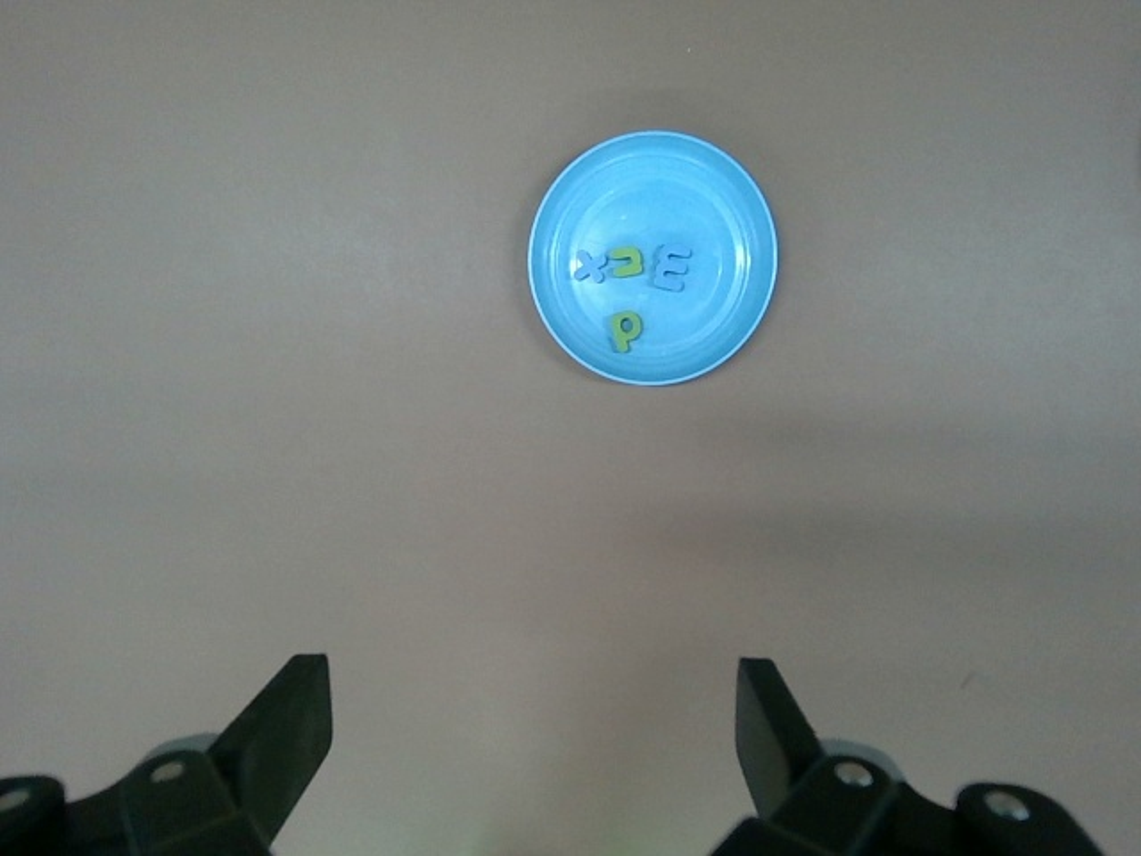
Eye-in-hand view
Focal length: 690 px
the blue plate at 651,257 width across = 197 millimetres
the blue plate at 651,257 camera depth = 571 millimetres
